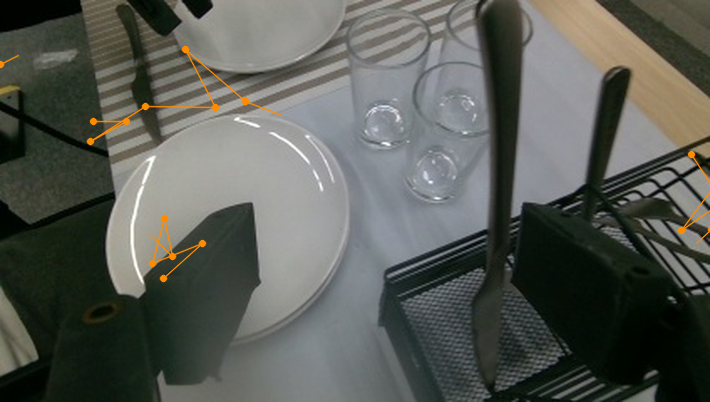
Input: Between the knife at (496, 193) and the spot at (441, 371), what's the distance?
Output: 6.5in.
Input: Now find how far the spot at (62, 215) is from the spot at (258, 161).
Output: 15.1in.
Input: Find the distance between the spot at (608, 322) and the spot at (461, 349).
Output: 8.7in.
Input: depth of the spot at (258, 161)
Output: 13.3in.
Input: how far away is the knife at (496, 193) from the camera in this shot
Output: 6.2in.
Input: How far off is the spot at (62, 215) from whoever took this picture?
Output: 20.5in.
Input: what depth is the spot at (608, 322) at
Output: 2.7in.
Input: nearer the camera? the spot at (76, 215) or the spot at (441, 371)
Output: The spot at (441, 371).
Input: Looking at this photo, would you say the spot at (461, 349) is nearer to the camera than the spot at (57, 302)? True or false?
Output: True.
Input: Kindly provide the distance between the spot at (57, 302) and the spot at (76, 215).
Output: 4.7in.
